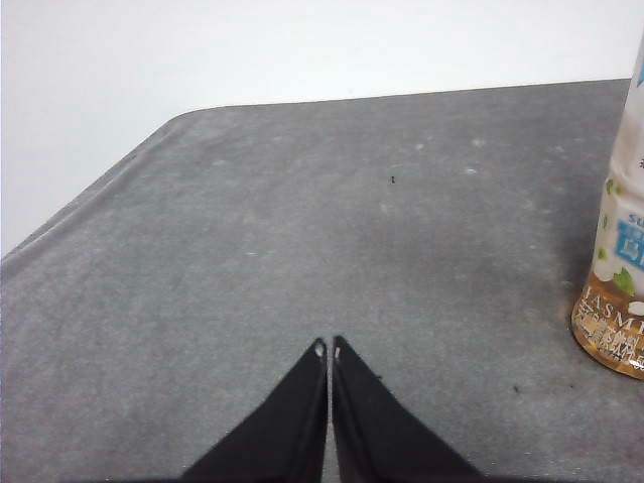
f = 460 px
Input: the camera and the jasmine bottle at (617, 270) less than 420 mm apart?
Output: yes
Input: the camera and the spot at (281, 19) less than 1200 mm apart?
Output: yes
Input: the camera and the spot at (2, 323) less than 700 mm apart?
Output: yes
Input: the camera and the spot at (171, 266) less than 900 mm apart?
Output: yes
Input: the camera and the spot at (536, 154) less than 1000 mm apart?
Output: yes
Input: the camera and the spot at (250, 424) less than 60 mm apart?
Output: no
